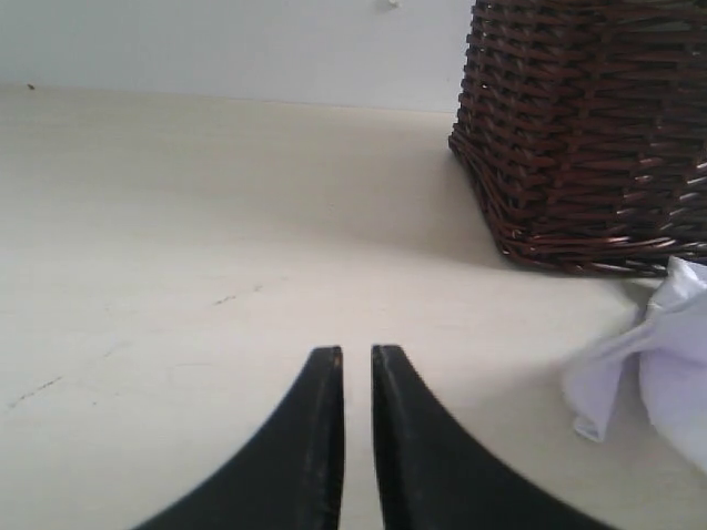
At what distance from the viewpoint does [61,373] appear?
30.6 centimetres

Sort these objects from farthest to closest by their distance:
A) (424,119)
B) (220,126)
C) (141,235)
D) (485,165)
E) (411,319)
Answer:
(424,119), (220,126), (485,165), (141,235), (411,319)

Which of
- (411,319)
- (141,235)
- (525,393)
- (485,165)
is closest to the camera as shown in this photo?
(525,393)

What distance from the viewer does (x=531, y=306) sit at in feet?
1.266

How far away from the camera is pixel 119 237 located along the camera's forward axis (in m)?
0.412

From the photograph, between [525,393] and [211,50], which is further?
[211,50]

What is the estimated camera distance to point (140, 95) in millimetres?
635

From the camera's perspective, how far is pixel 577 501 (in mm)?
268

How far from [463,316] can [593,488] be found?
12.9 centimetres

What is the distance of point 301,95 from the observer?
67.5 centimetres

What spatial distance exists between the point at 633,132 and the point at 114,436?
34.4cm

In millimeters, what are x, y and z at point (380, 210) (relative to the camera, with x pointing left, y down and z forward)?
(-24, -49, 481)

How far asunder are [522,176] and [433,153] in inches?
8.41

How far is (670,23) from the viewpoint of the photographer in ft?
0.994

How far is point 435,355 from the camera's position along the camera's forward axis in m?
0.340

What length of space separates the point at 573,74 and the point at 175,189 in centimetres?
32.7

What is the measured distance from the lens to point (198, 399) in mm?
300

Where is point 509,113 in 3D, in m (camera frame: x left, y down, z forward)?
(-0.116, -0.112, 0.403)

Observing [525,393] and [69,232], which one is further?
[69,232]

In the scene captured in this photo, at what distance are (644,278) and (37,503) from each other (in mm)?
412

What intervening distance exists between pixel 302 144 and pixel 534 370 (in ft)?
1.142

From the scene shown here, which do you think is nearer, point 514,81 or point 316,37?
point 514,81

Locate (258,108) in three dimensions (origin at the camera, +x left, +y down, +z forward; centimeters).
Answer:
(11.3, -18.7, 64.2)
